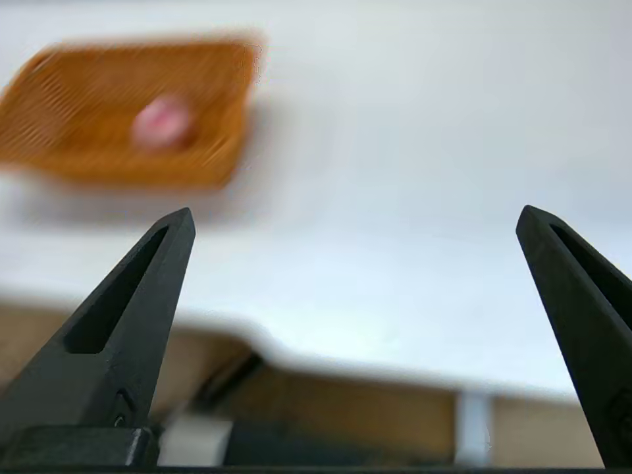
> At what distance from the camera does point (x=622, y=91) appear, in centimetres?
49.1 cm
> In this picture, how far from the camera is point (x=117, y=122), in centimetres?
48.0 cm
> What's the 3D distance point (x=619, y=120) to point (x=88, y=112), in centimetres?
60.2 cm
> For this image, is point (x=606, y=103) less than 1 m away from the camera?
yes
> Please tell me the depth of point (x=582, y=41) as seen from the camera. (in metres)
0.537 m
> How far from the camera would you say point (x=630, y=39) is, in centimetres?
53.8 cm
